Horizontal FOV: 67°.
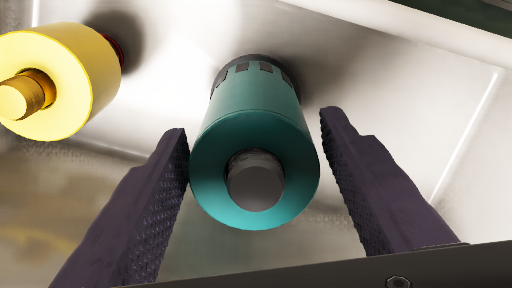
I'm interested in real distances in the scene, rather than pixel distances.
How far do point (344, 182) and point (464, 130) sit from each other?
18.6cm

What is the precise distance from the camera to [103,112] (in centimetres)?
28.3

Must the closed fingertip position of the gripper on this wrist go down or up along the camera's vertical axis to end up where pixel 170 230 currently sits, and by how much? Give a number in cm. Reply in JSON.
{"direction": "down", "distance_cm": 3.7}

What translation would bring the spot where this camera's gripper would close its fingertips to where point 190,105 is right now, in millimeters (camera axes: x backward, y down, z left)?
(-73, -25, 47)

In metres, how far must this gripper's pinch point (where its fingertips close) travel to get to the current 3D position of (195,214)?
0.079

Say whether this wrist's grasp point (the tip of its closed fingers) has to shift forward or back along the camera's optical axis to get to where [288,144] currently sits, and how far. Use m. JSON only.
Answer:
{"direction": "back", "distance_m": 0.044}

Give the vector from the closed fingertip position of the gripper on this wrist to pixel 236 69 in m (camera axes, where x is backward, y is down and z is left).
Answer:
(-0.035, -0.043, 0.011)

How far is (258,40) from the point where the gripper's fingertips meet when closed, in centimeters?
8.7

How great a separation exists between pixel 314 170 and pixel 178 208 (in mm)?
62

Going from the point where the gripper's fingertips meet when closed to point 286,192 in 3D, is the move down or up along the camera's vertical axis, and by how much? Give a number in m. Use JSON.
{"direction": "down", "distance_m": 0.025}

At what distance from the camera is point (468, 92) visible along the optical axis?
0.912 ft

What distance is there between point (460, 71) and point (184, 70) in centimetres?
19.3

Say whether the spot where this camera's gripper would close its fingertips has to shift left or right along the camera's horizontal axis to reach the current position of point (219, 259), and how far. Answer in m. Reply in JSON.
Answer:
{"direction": "left", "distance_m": 0.020}

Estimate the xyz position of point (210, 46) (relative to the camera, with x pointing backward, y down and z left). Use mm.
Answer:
(-265, -66, 31)

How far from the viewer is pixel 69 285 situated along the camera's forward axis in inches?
3.87

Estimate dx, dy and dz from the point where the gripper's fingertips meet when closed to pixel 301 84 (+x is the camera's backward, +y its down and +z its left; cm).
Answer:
(-6.7, -3.9, -3.3)

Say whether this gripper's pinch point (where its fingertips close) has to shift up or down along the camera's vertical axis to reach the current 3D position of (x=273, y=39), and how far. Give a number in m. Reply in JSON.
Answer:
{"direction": "up", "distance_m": 0.068}

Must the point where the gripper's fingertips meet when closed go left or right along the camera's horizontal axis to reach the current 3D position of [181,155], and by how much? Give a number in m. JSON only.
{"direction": "left", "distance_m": 0.036}

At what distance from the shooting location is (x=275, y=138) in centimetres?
16.3

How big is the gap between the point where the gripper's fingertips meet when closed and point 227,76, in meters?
0.053
